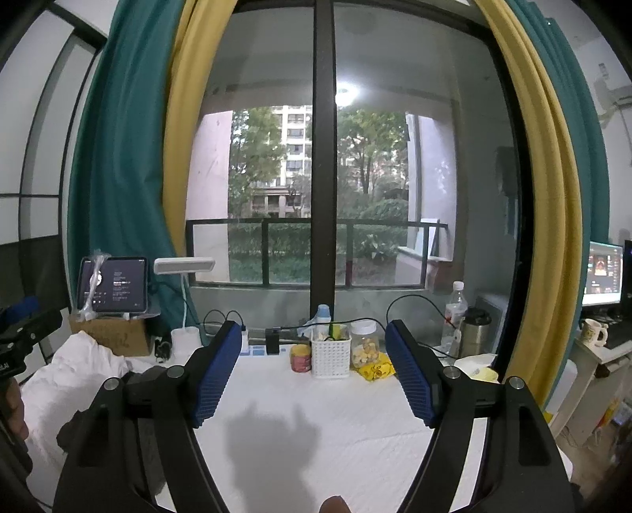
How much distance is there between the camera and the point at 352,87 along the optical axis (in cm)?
62.3

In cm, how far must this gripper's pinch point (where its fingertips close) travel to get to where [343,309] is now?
60.8

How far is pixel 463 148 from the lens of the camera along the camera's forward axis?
664mm

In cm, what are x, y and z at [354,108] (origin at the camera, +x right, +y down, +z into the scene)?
(12.6, -45.5, 63.4)

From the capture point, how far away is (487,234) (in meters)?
0.711

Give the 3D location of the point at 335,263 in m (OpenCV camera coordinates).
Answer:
(0.063, 0.015, 0.681)

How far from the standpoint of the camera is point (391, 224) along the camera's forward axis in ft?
2.266

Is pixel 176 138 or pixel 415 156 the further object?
pixel 415 156

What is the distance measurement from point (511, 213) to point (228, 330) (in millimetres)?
1030

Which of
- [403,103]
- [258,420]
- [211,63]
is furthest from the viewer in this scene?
[403,103]

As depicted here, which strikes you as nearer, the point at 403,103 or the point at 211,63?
the point at 211,63

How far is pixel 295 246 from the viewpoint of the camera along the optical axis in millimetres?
728

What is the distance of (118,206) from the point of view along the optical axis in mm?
546

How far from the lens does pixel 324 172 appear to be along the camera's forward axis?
0.643 m

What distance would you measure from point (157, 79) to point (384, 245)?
81.3cm

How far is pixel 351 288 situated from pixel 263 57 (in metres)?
0.850

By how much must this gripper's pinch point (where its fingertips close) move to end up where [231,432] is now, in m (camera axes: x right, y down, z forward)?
(-0.157, 0.298, 0.229)

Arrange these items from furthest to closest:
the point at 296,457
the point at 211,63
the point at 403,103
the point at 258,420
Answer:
the point at 403,103, the point at 211,63, the point at 258,420, the point at 296,457

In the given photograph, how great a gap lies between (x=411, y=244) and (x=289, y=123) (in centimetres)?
53.1

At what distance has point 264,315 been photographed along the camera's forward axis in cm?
74.9

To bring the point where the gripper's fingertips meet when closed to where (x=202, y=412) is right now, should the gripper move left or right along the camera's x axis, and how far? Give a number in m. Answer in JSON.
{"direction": "left", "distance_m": 0.037}

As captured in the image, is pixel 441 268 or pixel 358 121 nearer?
pixel 358 121

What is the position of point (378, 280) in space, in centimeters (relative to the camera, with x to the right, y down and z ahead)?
(19.8, 6.8, 71.2)

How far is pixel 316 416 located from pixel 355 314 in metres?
0.354

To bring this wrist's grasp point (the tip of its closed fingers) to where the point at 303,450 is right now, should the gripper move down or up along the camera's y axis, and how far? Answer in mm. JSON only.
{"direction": "down", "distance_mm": 305}

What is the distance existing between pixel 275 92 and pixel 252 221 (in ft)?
1.439

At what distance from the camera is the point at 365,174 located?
66.7cm
